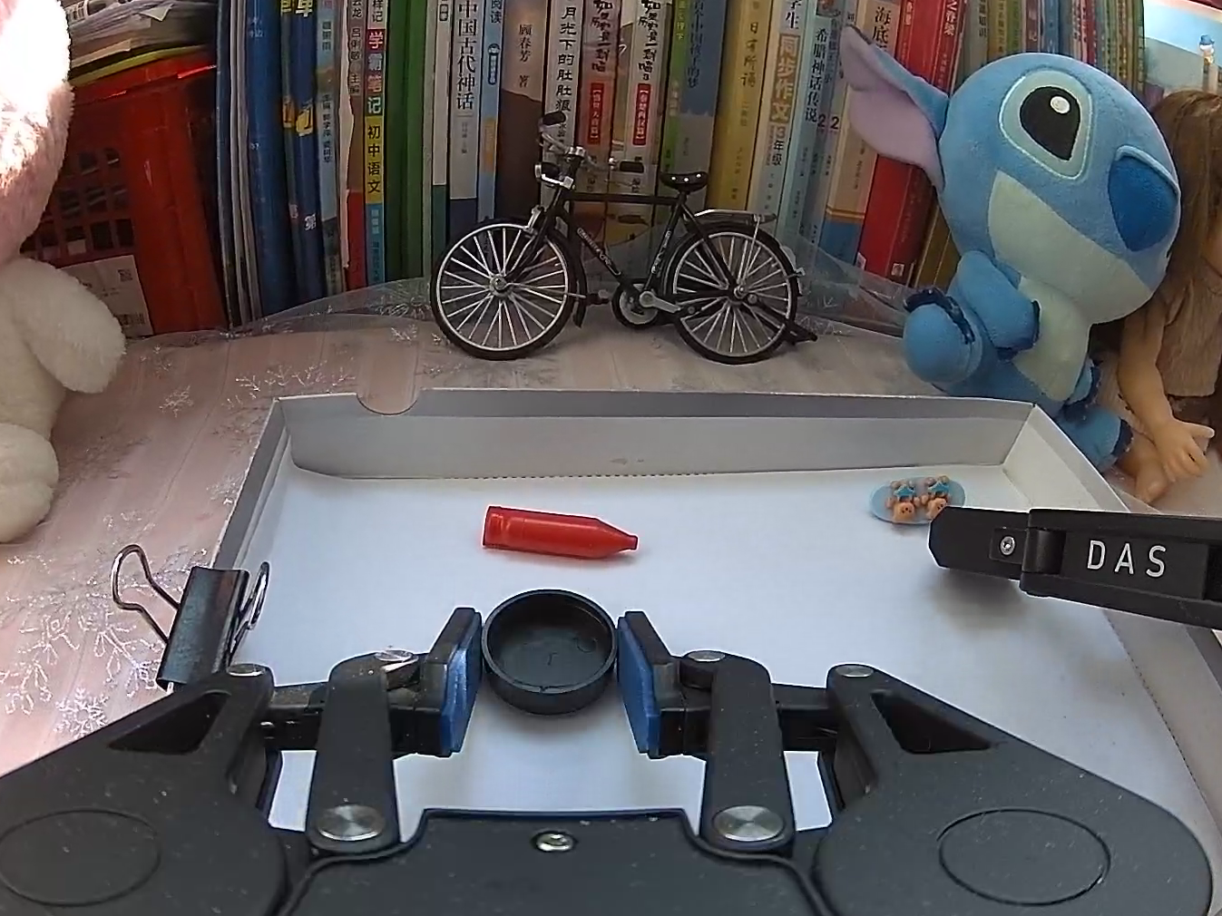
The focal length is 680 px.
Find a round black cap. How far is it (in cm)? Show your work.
Position in the image: (550, 649)
Opposite edges: (550, 589), (550, 716)
Size in pixels = 716 − 589 = 127 px
Real size ≈ 3.2 cm
Depth = focal length × real size ÷ size in pixels = 680 × 3.2 ÷ 127 = 17.1 cm
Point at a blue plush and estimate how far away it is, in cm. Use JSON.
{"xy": [1040, 228], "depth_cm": 21.7}
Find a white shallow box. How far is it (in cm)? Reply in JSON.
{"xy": [341, 472], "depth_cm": 22.0}
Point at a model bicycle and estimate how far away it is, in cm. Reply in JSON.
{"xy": [618, 277], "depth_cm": 31.2}
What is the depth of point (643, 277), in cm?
31.6
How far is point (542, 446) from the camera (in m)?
0.223
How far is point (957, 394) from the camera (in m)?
0.257
